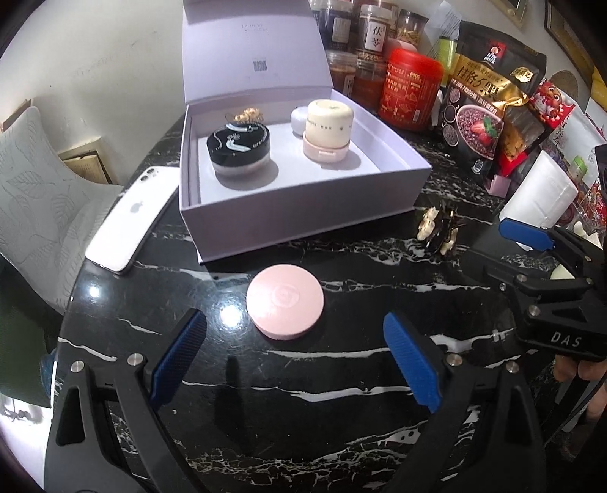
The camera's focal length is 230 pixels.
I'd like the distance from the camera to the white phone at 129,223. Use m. 0.191
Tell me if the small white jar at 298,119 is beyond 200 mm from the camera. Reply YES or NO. YES.
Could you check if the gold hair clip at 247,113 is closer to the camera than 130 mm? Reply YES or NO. NO.
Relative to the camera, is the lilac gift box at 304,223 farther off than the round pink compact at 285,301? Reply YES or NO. YES.
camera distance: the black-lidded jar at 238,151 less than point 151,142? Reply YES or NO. YES.
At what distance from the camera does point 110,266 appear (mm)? 162
